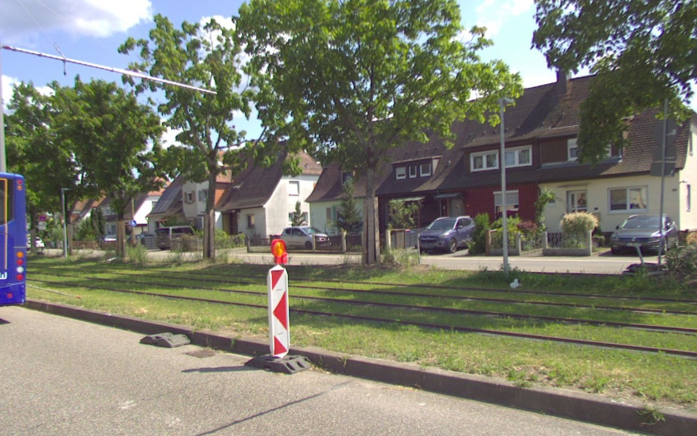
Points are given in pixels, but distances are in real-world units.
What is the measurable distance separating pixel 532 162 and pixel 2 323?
85.6 ft

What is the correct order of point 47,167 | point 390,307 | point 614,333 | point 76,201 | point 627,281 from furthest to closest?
point 76,201 → point 47,167 → point 627,281 → point 390,307 → point 614,333

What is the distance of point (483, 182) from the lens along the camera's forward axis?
2992cm

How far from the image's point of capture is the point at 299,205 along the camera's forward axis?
125ft

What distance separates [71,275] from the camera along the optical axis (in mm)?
22640

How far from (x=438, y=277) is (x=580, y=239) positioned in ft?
32.1

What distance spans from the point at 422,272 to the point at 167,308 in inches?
309

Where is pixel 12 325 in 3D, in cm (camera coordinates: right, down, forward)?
(-652, 203, 961)

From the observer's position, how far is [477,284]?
43.6ft

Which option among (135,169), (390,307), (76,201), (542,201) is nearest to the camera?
(390,307)

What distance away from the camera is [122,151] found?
28859 mm

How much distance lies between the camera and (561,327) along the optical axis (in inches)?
307

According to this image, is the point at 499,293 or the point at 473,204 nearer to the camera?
the point at 499,293

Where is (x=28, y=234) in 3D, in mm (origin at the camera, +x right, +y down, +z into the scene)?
(-5882, 288, 9165)

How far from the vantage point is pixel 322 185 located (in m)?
39.6

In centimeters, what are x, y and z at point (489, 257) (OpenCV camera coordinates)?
(617, 171, 2277)

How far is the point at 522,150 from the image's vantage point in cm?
2930

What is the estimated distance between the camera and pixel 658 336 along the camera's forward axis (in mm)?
6890

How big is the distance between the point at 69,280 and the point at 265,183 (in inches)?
1037

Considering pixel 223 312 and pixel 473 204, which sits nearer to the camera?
pixel 223 312

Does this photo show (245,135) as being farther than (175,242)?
No

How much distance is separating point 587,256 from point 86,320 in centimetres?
1807

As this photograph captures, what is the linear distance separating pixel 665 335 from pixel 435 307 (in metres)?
3.79
